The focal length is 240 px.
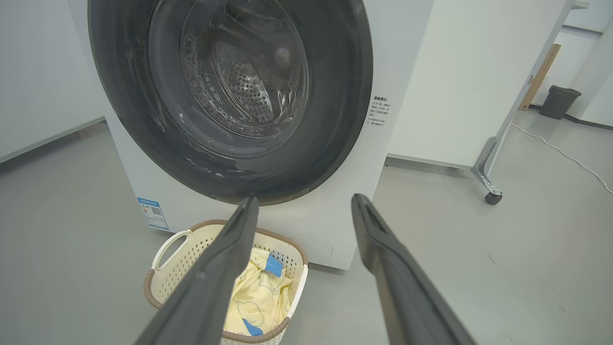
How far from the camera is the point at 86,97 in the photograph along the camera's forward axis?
43.69 inches

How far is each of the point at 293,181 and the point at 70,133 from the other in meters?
1.41

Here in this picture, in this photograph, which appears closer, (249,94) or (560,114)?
(249,94)

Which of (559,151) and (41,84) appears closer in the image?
(41,84)

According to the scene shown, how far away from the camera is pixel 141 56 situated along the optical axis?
1.333ft

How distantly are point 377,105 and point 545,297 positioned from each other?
2.441 ft

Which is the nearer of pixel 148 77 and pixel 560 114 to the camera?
pixel 148 77

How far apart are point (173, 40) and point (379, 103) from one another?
1.198ft

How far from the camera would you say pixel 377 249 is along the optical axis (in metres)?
0.08

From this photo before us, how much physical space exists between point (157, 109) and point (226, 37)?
0.19 meters

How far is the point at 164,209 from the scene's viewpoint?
617 millimetres

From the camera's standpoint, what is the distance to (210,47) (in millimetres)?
416

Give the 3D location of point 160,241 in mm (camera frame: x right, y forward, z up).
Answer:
(-407, 670, -197)

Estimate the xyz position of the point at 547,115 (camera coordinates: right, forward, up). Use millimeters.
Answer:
(2542, 2399, 587)

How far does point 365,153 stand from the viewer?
1.397 ft

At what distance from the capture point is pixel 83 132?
1.21 metres

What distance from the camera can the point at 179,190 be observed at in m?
0.57

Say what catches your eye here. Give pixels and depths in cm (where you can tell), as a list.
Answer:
- pale cable (565, 153)
- dark bin (557, 100): 239.4 cm
